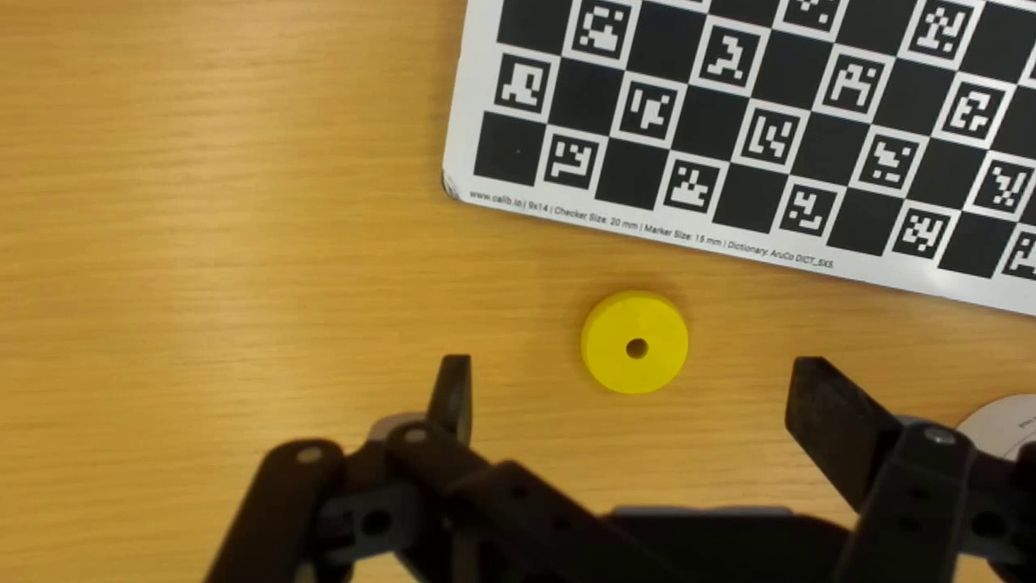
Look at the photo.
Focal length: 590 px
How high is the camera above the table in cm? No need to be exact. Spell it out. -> twenty centimetres
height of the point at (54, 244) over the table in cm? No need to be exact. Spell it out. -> zero centimetres
